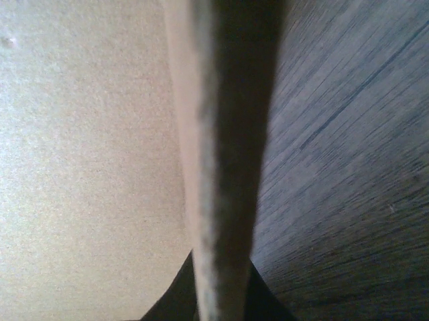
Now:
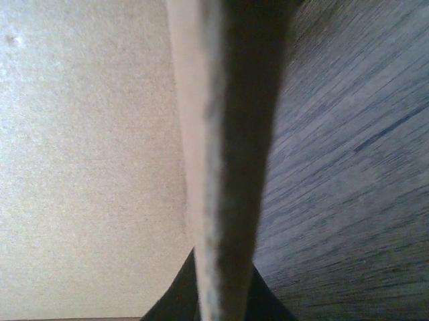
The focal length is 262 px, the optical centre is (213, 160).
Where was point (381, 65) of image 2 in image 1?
[315, 68]
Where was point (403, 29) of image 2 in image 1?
[328, 35]
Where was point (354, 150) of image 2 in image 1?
[300, 148]
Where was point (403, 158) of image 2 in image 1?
[335, 152]
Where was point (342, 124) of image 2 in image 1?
[290, 124]
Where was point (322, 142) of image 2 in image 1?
[276, 142]
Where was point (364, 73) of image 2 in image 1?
[303, 75]
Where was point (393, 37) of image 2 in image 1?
[321, 41]
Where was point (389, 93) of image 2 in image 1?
[321, 93]
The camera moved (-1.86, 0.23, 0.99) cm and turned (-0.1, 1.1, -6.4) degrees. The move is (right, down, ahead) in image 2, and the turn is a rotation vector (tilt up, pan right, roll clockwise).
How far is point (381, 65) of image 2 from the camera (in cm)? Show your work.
In image 1: (315, 68)
Lens distortion: small
With the camera's turn undone = (315, 68) rotated by (0.1, -1.1, 6.4) degrees = (319, 80)
Parallax in x = 319 - 381 = -62 px
Pixels from centre = 319 - 213 = 106 px
Depth = (focal length × move right - pixels from centre × move ahead) / parallax = (262 × (-1.86) - 106 × 0.99) / (-62) = (-487.32 - 104.94) / (-62) = -592.26 / (-62) = 9.6 cm
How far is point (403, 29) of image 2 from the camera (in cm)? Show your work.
In image 1: (328, 35)
Lens distortion: small
With the camera's turn undone = (328, 35) rotated by (0.1, -1.1, 6.4) degrees = (335, 49)
Parallax in x = 335 - 403 = -68 px
Pixels from centre = 335 - 213 = 122 px
Depth = (focal length × move right - pixels from centre × move ahead) / parallax = (262 × (-1.86) - 122 × 0.99) / (-68) = (-487.32 - 120.78) / (-68) = -608.1 / (-68) = 8.9 cm
